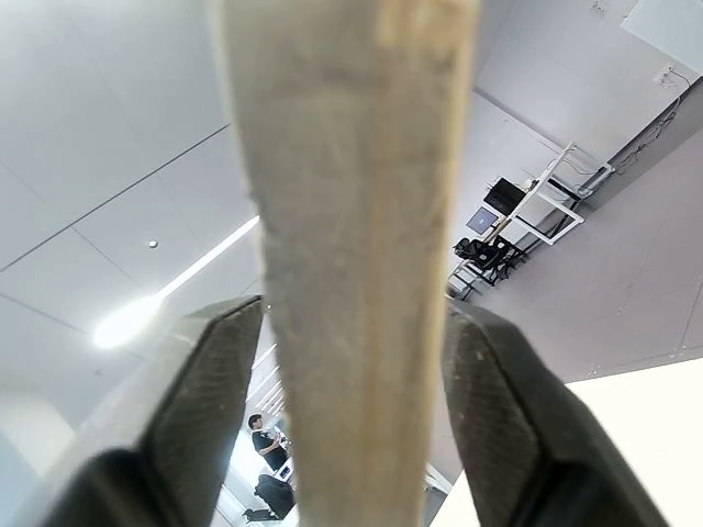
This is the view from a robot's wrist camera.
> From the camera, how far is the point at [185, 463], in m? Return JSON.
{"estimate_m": 0.064}
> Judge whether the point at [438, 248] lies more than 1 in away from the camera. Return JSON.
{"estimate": true}
